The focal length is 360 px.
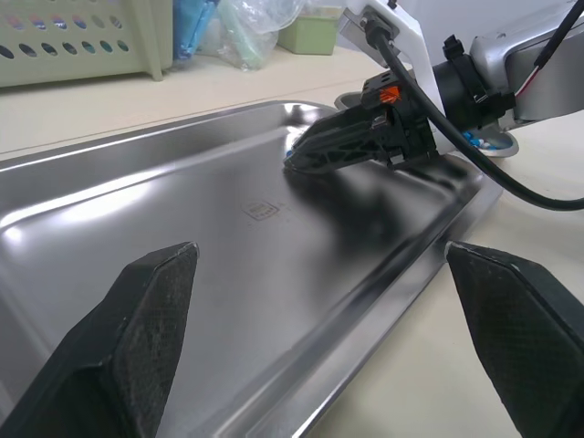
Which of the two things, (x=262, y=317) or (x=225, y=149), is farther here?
(x=225, y=149)

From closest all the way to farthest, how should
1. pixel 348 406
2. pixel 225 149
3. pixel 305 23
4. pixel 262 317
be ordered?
pixel 348 406
pixel 262 317
pixel 225 149
pixel 305 23

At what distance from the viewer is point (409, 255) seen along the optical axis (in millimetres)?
201

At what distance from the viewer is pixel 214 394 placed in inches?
4.84

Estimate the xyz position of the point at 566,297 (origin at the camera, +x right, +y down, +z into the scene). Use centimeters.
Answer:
(4.9, 1.5, 6.5)

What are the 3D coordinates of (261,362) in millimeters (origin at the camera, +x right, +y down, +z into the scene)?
(-12, 54, 135)

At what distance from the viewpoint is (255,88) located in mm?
457

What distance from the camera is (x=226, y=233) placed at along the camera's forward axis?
20.2 centimetres

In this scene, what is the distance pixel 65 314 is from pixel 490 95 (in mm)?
235

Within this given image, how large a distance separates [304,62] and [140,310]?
2.026 feet

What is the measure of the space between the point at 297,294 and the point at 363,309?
0.031m

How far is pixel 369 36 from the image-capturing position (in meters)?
0.185

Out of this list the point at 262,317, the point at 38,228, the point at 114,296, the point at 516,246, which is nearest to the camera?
the point at 114,296

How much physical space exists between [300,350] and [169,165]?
0.583 feet

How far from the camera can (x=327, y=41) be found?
26.04 inches

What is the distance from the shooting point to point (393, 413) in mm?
126

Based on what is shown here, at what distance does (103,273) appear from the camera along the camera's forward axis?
0.544 feet

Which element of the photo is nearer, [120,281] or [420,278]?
[120,281]

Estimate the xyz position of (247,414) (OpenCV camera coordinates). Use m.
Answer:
(-0.015, 0.065, 0.119)

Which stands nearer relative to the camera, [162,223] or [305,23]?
[162,223]

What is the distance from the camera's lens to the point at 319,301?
0.540 feet

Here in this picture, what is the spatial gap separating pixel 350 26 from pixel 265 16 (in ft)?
1.405

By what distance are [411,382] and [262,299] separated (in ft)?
0.229
